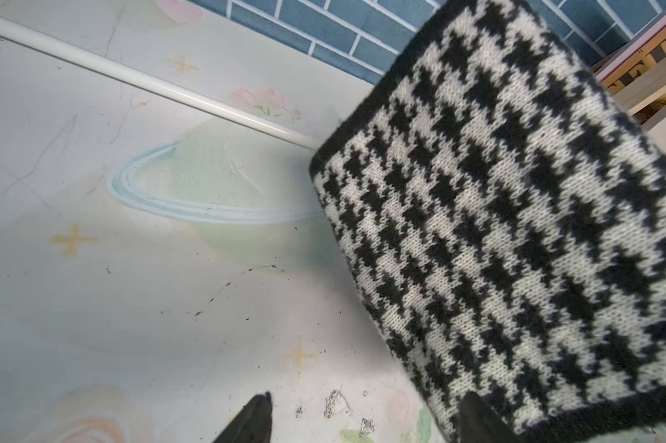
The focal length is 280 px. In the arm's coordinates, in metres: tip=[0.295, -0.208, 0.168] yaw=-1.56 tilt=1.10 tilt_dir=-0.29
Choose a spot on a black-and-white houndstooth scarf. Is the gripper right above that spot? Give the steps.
Black-and-white houndstooth scarf: at (564, 287)
Going straight down, the gripper lands at: (258, 411)
Error right in the image ≈ 0.108 m
Error up in the image ≈ 0.051 m
Image right, in the arm's axes = (cos(yaw), sin(yaw)) = (cos(-1.56), sin(-1.56)) = (0.011, -1.000)
Image up, in the arm's axes = (-sin(yaw), cos(yaw)) = (1.000, 0.011)
Move = error right × image right + error up × image up = 0.108 × (0.011, -1.000) + 0.051 × (1.000, 0.011) = (0.052, -0.107) m
Goal = tip + move = (0.295, -0.208) + (0.052, -0.107) = (0.347, -0.315) m
Length of the move = √(0.052² + (-0.107)²) = 0.119 m
Lined up (within 0.02 m)? 0.119 ≥ 0.02, so no
